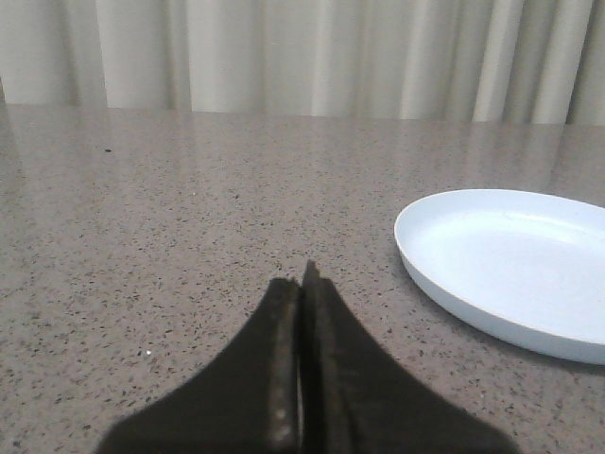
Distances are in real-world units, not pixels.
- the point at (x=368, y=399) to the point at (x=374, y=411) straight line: 0.003 meters
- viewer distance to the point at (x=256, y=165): 0.474 meters
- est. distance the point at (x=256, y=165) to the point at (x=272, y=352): 0.400 meters
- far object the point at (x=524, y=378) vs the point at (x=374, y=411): the point at (x=524, y=378)
